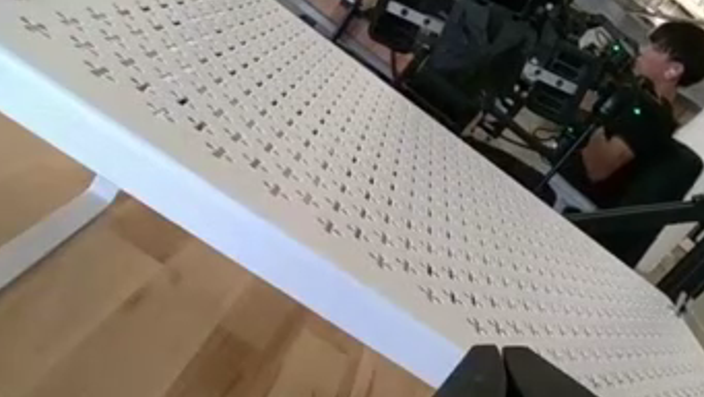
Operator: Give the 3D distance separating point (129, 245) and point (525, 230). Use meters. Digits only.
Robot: 0.215
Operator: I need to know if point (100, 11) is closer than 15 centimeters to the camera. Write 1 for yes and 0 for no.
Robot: 0
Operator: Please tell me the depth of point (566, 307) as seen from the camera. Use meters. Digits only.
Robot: 0.244
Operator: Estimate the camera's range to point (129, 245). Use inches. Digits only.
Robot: 14.9
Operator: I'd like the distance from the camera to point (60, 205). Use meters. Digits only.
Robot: 0.371
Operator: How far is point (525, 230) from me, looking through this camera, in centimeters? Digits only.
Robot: 29.2
